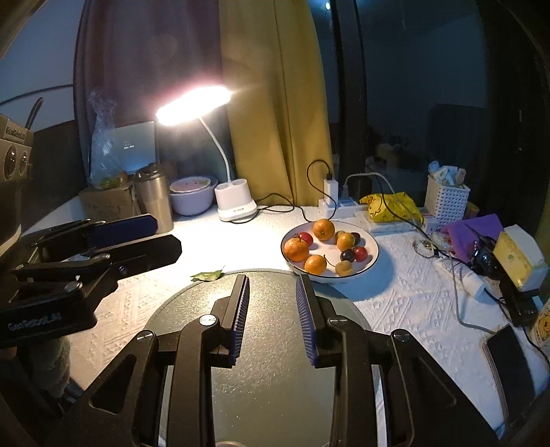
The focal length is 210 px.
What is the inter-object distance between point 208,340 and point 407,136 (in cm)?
69.7

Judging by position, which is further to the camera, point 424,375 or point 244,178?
point 244,178

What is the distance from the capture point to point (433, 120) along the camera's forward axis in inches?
18.50

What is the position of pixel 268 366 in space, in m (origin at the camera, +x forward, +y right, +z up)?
(0.204, -0.004, -0.163)

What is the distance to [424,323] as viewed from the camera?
218mm

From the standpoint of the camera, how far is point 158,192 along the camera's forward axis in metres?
0.432

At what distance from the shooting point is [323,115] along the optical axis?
16.65 inches

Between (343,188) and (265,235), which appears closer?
(265,235)

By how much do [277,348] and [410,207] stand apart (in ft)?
1.359

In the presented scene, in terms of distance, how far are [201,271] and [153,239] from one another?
11.40 inches

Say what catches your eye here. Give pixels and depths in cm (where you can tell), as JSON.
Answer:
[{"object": "green leaf", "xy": [208, 275], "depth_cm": 35.2}, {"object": "white plate", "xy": [373, 254], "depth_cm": 34.5}, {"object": "power strip", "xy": [340, 203], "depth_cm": 52.6}, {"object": "white basket", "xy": [445, 199], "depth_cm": 37.1}, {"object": "yellowish fruit", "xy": [344, 267], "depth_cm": 31.6}, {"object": "phone", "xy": [509, 364]}]

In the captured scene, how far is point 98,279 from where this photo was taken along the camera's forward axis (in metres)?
0.070

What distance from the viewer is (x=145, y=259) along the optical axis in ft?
0.310

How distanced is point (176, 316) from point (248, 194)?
380mm

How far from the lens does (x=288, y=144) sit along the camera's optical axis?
0.509 m

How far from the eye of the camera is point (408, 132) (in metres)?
0.503

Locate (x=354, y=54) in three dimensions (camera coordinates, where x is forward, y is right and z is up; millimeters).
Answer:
(399, 220, 456)

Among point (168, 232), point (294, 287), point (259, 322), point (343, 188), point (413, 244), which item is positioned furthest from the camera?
point (343, 188)
